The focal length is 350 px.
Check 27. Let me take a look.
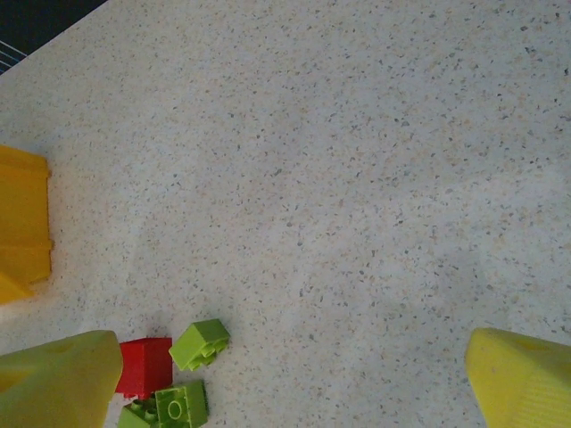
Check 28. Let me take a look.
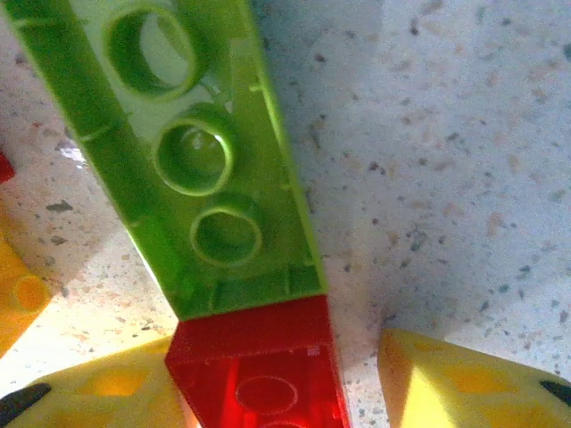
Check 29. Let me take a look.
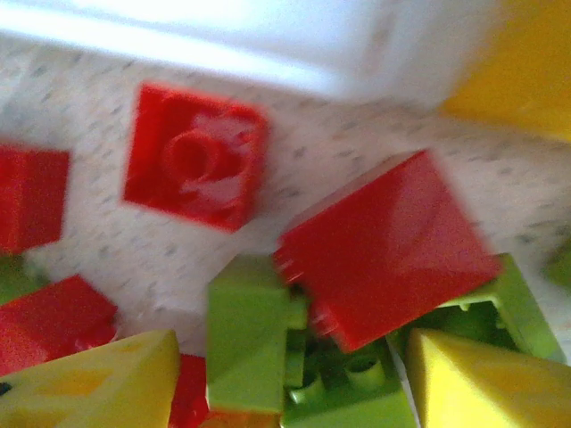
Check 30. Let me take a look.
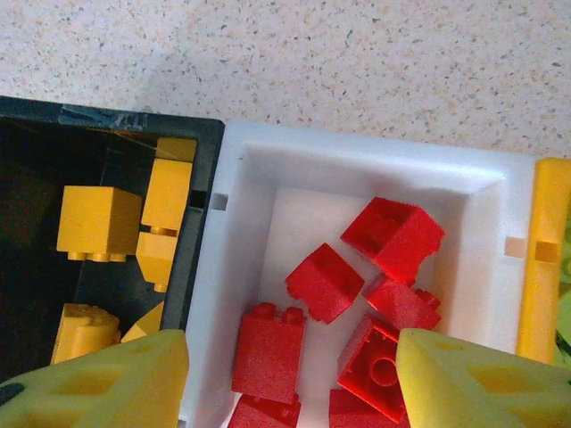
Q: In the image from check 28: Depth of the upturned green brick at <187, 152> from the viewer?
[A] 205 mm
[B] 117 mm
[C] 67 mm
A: C
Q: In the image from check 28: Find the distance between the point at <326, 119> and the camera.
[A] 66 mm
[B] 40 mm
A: A
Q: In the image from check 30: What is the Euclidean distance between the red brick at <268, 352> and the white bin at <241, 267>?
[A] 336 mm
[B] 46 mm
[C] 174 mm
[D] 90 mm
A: B
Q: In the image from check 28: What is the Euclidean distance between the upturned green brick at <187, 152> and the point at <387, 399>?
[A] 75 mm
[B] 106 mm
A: A
